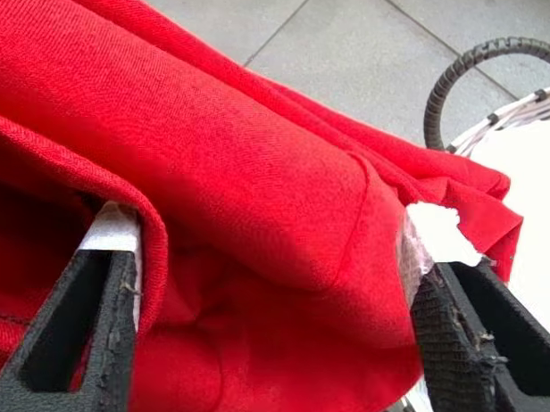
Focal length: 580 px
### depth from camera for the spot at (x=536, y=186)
About 0.456m.

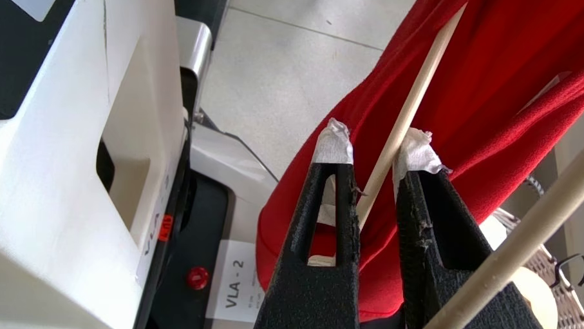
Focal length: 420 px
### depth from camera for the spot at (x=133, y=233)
About 0.282m.

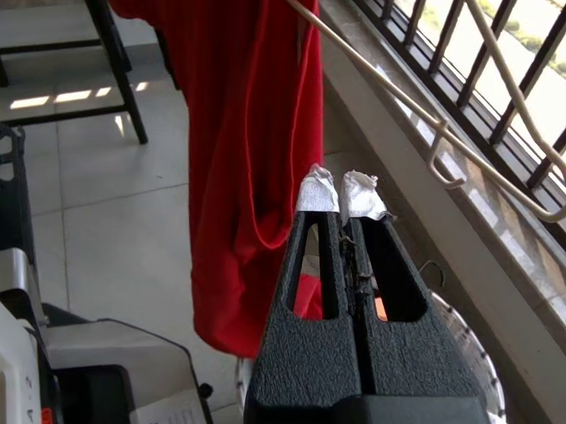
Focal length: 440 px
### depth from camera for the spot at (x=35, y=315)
About 0.475m.

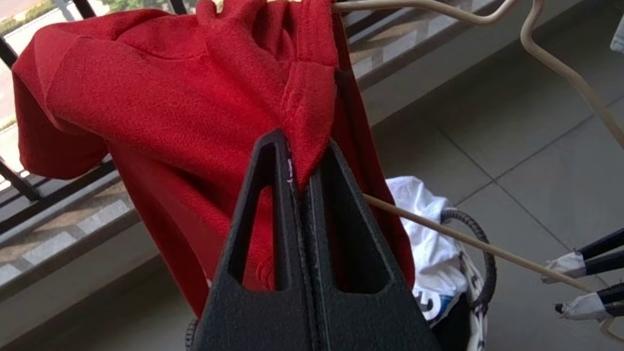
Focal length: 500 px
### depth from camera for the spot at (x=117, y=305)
About 1.114m.

